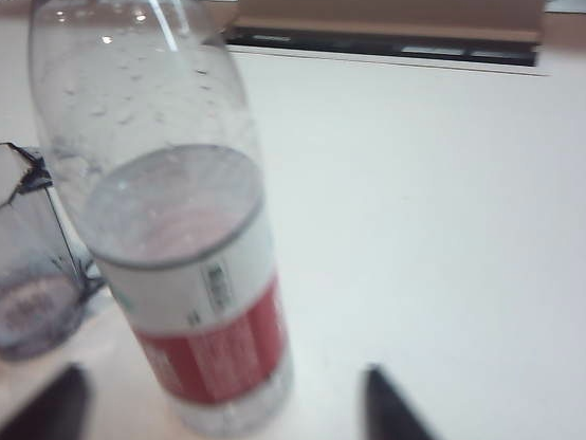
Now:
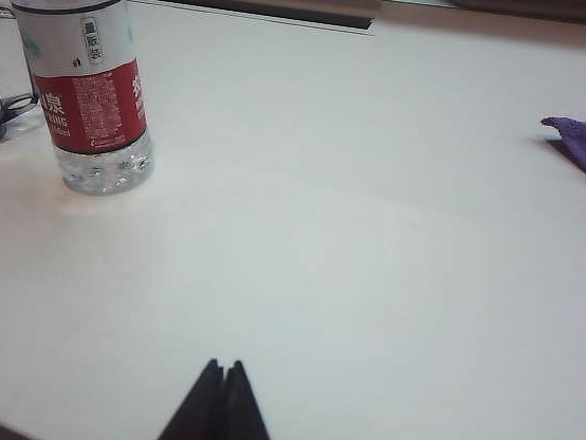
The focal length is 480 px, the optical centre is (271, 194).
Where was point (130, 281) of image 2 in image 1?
out of view
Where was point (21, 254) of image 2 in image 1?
out of view
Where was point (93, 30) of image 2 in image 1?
[221, 276]
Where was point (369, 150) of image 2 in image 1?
out of view
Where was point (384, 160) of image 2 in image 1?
out of view
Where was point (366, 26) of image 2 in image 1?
[531, 61]
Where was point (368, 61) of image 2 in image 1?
[557, 127]
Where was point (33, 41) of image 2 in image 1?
[123, 295]
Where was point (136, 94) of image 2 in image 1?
[279, 312]
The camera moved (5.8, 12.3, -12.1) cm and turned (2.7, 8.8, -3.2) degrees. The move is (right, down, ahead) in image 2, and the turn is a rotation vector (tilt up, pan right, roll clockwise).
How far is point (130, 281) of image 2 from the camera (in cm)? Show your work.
Match in image 1: out of view, so can't triangulate
Estimated depth ≈ 27.3 cm
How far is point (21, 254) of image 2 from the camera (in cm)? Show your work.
Match in image 1: out of view, so can't triangulate
Estimated depth ≈ 28.9 cm
